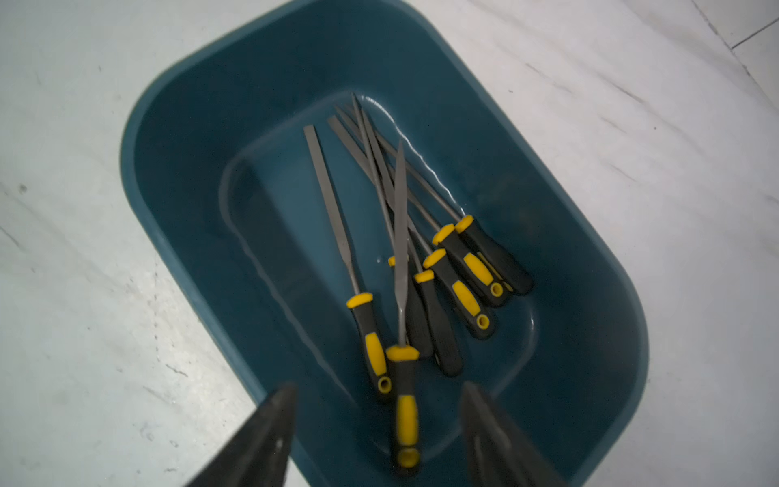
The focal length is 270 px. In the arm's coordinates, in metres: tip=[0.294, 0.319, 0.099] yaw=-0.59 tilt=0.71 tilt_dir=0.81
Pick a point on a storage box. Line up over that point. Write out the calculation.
Storage box: pixel (177, 139)
Where the gripper would land: (365, 364)
Error right in the image ~ -0.103 m
Error up in the image ~ 0.108 m
Image right, in the arm's axes = (cos(yaw), sin(yaw)) = (cos(-0.59), sin(-0.59)) = (0.831, -0.556)
Image up, in the arm's axes = (-sin(yaw), cos(yaw)) = (0.556, 0.831)
Move = error right * image right + error up * image up = -0.103 * (0.831, -0.556) + 0.108 * (0.556, 0.831) = (-0.026, 0.147) m
Target = tip + move = (0.294, 0.319) + (-0.026, 0.147) = (0.268, 0.466) m
Distance to move = sqrt((-0.026)**2 + 0.147**2) = 0.149 m
Already lined up (within 0.02 m)? 0.149 >= 0.02, so no
